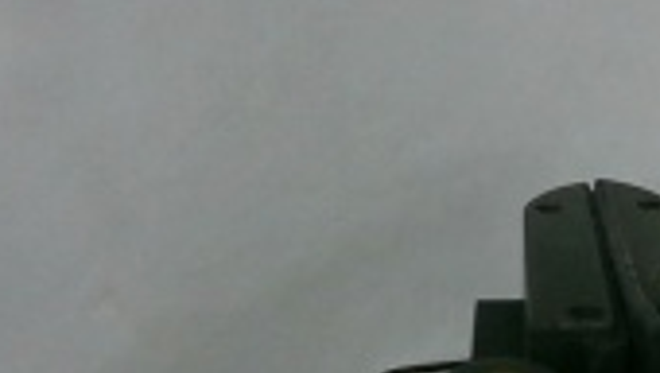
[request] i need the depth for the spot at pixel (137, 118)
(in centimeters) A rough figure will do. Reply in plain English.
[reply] From where the picture was taken, the spot at pixel (137, 118) is about 14 cm away.
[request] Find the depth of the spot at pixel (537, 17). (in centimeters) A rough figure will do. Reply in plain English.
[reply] Measured from the camera, the spot at pixel (537, 17) is 12 cm away.
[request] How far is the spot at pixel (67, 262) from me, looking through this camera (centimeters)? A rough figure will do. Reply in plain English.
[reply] In camera coordinates, the spot at pixel (67, 262) has a depth of 14 cm.
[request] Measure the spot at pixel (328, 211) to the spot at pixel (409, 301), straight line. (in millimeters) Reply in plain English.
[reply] The direct distance between the spot at pixel (328, 211) and the spot at pixel (409, 301) works out to 18 mm.
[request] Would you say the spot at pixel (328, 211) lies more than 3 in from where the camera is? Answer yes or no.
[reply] Yes
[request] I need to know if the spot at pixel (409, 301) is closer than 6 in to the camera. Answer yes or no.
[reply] Yes
